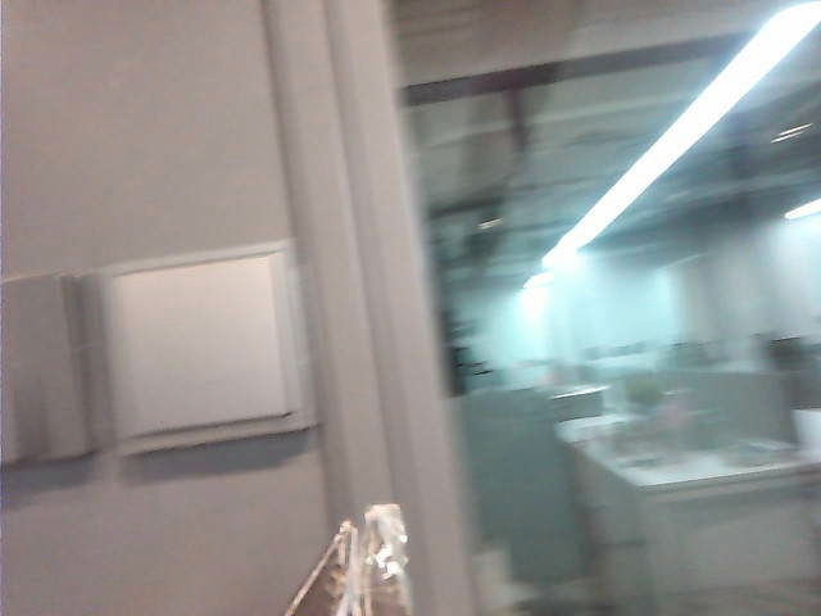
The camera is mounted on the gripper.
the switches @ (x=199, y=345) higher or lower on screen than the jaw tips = higher
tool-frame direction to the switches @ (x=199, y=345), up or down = down
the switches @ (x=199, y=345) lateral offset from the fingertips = left by 9.8 cm
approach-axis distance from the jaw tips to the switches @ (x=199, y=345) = 16.1 cm
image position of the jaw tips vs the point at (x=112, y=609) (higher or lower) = higher
